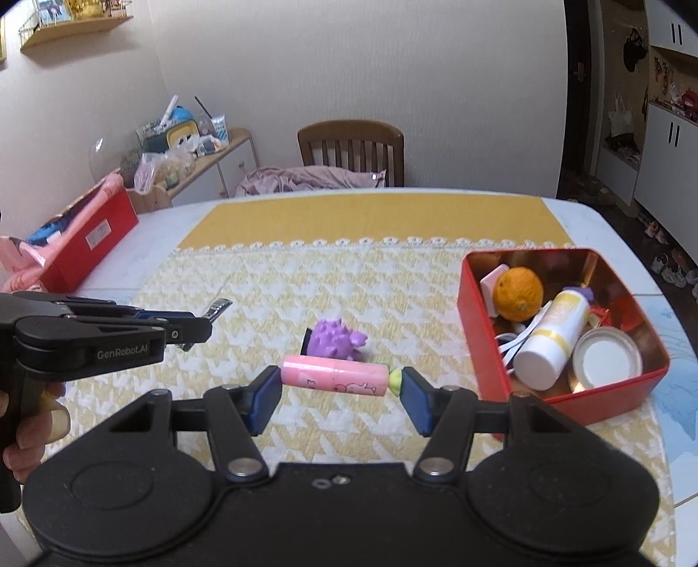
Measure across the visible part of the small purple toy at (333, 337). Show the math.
Actual span ~ 5.1 cm
Edges: (310, 335), (365, 342)
Span in the image = sqrt((365 - 310)**2 + (342 - 335)**2) = 55 px
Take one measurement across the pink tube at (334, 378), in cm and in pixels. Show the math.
Actual span ~ 1.4 cm
Edges: (333, 391), (336, 359)
Span in the image = sqrt((336 - 333)**2 + (391 - 359)**2) = 32 px
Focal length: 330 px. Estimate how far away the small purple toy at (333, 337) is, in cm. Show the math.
Depth = focal length * actual span / span in the image = 330 * 5.1 / 55 = 30.6 cm
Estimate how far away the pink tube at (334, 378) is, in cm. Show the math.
Depth = focal length * actual span / span in the image = 330 * 1.4 / 32 = 14.4 cm
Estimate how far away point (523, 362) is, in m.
0.244
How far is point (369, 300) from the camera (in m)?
0.380
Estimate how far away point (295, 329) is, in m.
0.361
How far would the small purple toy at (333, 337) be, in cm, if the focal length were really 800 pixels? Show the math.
Depth = focal length * actual span / span in the image = 800 * 5.1 / 55 = 74.2 cm
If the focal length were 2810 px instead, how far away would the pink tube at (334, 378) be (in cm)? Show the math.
Depth = focal length * actual span / span in the image = 2810 * 1.4 / 32 = 122.9 cm
